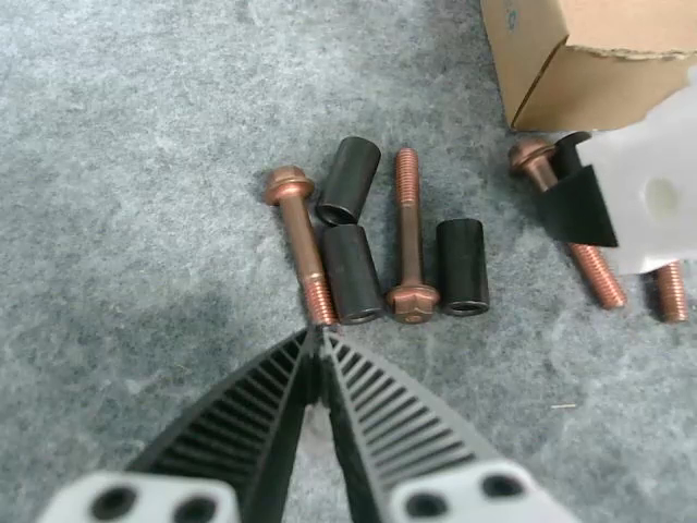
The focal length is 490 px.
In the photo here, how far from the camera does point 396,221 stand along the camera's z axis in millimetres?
194

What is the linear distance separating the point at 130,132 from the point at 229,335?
0.331ft

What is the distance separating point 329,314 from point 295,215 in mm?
41

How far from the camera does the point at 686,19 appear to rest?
18.0 centimetres

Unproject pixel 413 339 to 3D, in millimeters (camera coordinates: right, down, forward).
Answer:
(23, 29, 181)

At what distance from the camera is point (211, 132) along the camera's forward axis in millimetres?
212

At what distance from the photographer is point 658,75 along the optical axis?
0.188 metres

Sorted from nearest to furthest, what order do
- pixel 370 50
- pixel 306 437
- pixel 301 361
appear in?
1. pixel 301 361
2. pixel 306 437
3. pixel 370 50

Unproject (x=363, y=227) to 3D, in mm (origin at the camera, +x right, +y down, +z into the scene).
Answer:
(5, -14, 198)

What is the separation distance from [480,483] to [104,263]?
0.540ft

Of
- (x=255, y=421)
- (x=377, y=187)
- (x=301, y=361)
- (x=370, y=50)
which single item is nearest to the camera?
(x=255, y=421)

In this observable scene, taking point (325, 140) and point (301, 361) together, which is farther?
point (325, 140)

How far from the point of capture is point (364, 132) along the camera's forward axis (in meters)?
0.215

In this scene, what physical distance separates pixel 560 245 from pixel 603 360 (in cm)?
4.7

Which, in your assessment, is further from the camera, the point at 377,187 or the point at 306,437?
the point at 377,187

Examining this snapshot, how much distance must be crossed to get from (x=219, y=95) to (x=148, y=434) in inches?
5.63

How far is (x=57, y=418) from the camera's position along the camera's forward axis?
0.544 ft

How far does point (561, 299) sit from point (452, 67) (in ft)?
0.388

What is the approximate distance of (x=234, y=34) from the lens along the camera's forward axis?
0.764 ft

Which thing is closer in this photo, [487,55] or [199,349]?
[199,349]

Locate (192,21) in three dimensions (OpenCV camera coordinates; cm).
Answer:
(-7.5, -11.4, 23.5)

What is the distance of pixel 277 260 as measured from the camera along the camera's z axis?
191mm

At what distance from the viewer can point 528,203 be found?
0.205 meters
